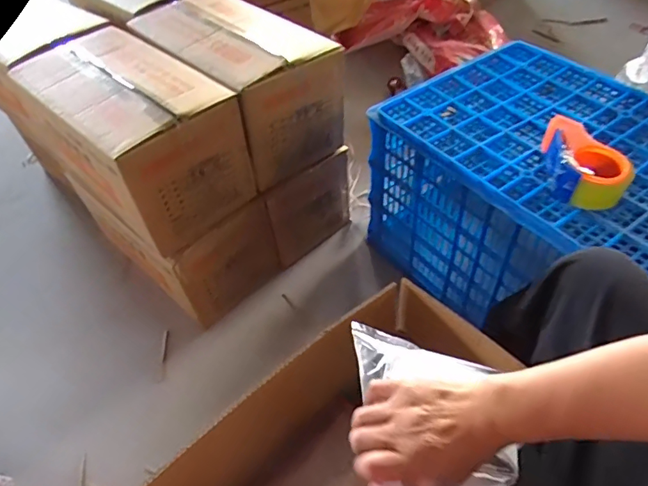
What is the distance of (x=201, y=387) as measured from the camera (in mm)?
996

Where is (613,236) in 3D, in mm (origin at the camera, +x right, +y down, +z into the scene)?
(426, -9, 681)

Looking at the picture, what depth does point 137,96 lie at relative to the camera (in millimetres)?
801

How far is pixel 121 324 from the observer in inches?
44.92

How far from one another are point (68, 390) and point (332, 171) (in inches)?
31.04

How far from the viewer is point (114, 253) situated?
1300mm

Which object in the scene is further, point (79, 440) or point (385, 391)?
point (79, 440)

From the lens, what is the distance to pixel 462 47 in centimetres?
159.9

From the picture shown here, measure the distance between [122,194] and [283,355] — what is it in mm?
511

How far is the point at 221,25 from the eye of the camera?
991mm

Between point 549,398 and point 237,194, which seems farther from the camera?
point 237,194

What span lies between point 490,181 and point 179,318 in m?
0.773

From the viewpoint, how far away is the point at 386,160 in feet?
3.262

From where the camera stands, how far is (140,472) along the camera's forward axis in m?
0.888

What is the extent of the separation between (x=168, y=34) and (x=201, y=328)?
66.7 cm

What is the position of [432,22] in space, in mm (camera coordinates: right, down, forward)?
(404, -822, 1698)

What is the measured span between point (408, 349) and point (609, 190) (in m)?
0.419

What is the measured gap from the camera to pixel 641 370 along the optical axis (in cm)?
35.1

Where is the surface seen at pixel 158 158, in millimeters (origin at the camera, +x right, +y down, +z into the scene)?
(-282, -143, 770)

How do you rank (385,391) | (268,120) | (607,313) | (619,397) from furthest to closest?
(268,120), (607,313), (385,391), (619,397)

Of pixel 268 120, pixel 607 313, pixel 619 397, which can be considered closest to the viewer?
pixel 619 397

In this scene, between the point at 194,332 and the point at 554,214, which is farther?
the point at 194,332

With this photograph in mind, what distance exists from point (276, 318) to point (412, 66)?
2.107ft
